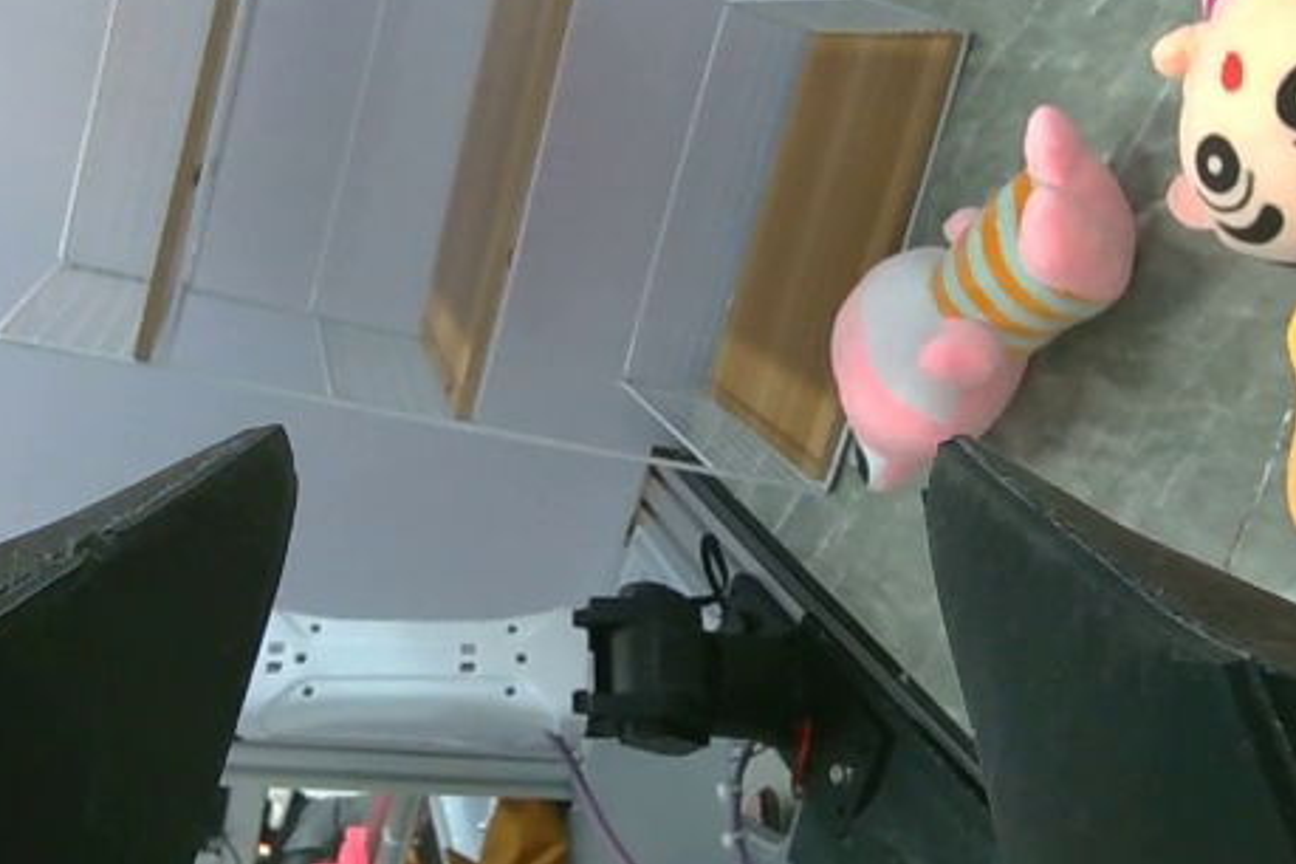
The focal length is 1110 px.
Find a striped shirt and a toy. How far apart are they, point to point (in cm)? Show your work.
Striped shirt: at (981, 280), depth: about 50.4 cm
Toy: at (938, 334), depth: about 52.0 cm
Offset in the image plane: about 2.9 cm
Depth offset = 52.0 - 50.4 = 1.6 cm
Total distance = sqrt(offset in the image plane^2 + depth offset^2) = sqrt(2.9^2 + 1.6^2) = 3.3 cm
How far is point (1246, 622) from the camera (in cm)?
8.2
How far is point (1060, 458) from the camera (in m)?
0.53
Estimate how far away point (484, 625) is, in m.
0.63
